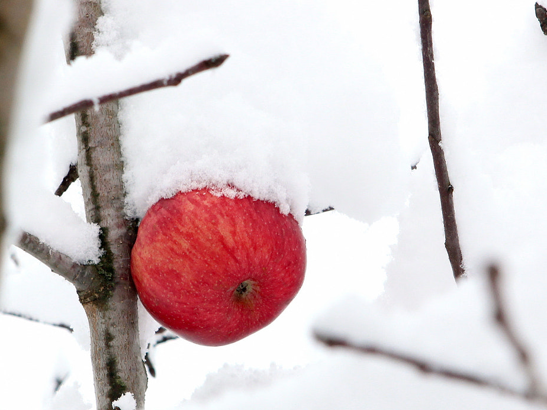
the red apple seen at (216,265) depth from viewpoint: 31 cm
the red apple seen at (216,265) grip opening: 7 cm
